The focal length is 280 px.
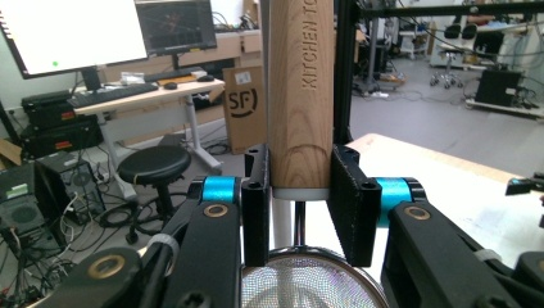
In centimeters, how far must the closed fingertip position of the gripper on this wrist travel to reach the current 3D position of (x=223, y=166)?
198.2

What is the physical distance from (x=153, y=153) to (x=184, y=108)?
2.589 ft

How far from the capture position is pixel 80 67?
1.432 m

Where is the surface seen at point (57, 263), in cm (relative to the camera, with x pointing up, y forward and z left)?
(-50.2, 124.7, 96.9)

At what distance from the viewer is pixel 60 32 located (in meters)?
1.338

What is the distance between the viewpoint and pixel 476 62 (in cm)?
432.0

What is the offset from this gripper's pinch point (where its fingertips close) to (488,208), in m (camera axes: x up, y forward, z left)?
(-0.105, 0.443, -0.427)

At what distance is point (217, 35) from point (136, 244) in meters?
2.043

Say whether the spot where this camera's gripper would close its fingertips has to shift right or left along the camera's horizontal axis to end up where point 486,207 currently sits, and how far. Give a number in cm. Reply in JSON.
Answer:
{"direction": "right", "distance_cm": 42.9}

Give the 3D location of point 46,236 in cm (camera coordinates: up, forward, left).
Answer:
(-38.9, 127.8, 104.1)

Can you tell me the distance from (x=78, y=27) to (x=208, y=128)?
57.83 inches

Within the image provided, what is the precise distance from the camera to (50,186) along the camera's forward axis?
1428 millimetres

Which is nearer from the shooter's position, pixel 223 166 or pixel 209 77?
pixel 209 77

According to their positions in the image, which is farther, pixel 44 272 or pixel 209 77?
pixel 209 77

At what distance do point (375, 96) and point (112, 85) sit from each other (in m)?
2.956

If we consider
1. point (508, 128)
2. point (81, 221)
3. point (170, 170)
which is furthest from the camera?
point (508, 128)

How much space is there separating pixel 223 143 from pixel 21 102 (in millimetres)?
1621

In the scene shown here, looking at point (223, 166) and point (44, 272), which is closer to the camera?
point (44, 272)

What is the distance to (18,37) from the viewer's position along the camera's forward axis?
1.243 meters

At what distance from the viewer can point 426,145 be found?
7.383ft

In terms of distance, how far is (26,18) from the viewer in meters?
1.242

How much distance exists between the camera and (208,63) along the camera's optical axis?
2.665 meters

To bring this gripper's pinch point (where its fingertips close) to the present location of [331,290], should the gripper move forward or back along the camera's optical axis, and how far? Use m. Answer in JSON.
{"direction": "back", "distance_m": 0.022}

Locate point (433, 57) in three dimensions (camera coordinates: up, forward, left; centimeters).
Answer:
(165.7, 476.2, -279.7)

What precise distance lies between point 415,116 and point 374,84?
0.961 m

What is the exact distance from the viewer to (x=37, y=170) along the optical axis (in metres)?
1.390

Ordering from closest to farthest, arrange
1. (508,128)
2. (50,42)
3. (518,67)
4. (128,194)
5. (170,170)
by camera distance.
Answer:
(170,170) < (50,42) < (128,194) < (508,128) < (518,67)
